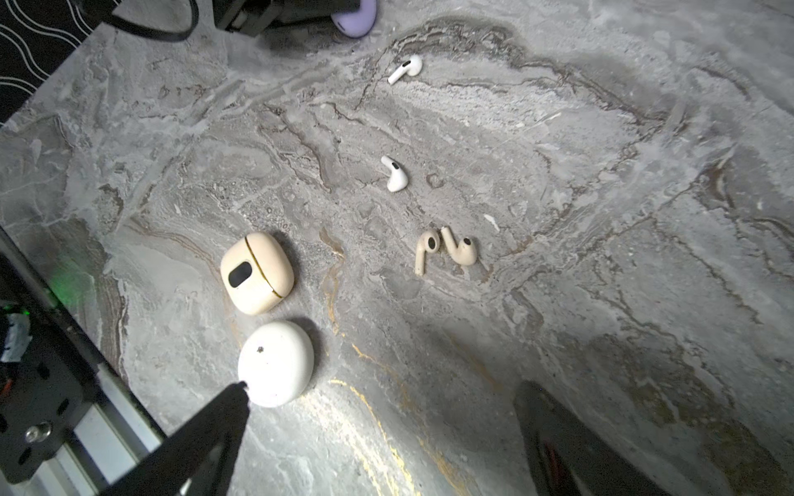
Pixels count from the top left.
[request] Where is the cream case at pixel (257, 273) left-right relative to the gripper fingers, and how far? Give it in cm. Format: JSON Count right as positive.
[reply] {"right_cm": -8.4}
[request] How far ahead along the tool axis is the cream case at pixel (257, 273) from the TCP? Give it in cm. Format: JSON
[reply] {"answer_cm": 9.9}
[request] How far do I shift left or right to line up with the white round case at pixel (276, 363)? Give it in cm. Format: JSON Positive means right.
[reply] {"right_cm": -6.4}
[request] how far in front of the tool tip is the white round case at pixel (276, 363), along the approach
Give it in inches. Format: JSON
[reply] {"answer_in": 2.4}
